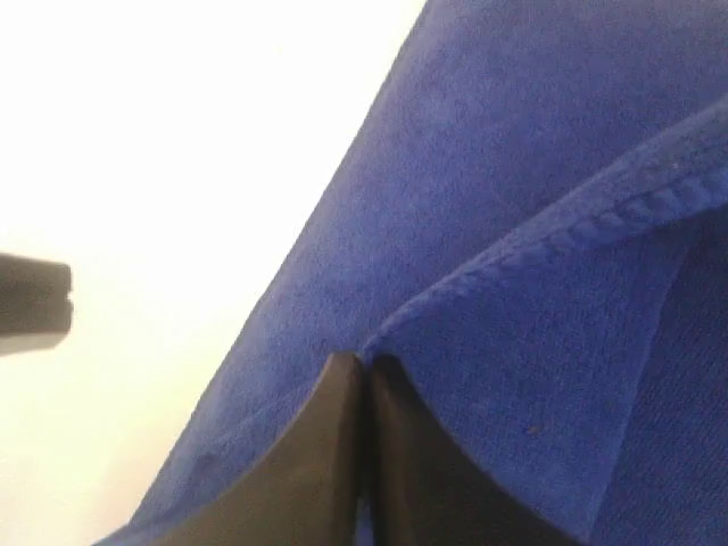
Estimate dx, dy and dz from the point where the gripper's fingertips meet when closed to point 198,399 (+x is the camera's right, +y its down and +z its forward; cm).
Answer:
(-6.8, 3.2, 11.5)

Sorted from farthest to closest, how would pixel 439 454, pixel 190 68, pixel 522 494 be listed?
pixel 190 68 > pixel 522 494 > pixel 439 454

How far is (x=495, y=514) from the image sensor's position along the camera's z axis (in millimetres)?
65

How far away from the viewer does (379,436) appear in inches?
3.45

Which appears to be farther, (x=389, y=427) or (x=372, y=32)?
(x=372, y=32)

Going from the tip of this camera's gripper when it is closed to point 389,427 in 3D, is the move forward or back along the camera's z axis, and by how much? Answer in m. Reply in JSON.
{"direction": "back", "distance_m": 0.034}

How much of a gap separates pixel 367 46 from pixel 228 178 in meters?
0.084

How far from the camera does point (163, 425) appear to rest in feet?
0.797

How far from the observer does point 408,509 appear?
6.5 cm

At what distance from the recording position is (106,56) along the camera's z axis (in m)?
0.313

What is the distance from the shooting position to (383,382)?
0.101m

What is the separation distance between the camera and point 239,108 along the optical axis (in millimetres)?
257

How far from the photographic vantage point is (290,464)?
75mm

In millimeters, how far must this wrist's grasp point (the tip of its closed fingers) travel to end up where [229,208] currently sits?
150

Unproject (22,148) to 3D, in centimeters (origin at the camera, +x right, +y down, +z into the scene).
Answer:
(-20.3, -5.9, 33.8)

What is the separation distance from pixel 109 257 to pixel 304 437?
23.3cm

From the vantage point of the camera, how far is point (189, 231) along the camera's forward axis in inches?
10.17

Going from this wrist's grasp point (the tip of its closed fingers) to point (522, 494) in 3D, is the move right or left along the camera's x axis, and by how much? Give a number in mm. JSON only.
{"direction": "right", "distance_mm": 39}

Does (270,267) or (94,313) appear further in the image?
(94,313)

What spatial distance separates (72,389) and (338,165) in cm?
17.7

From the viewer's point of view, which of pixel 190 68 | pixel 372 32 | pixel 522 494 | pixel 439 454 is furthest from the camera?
pixel 190 68

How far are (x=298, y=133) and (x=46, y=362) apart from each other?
182 mm

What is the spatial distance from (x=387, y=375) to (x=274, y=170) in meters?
0.154

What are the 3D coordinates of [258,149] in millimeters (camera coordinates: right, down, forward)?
(-46, -43, 247)

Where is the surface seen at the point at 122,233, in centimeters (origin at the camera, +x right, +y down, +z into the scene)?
(-12.0, -0.7, 28.1)

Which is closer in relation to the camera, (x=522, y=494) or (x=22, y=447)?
(x=522, y=494)
